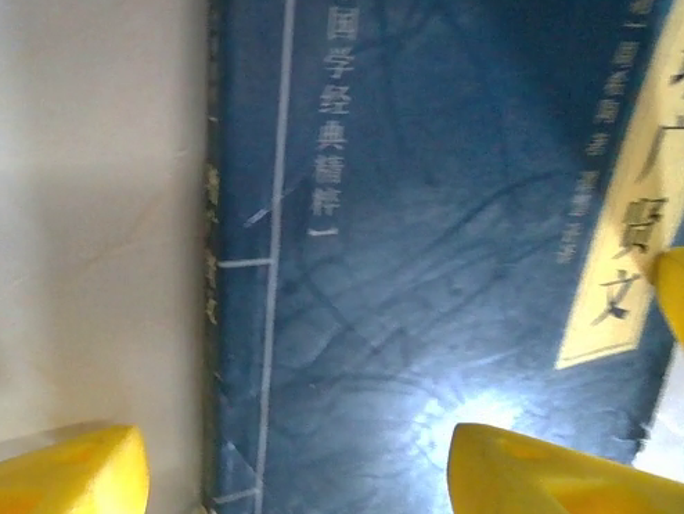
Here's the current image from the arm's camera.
Pushing the navy book from its left side in the image, would it travel toward the edge or the middle of the photo? the edge
Is it false that the navy book sits left of the photo's centre? yes
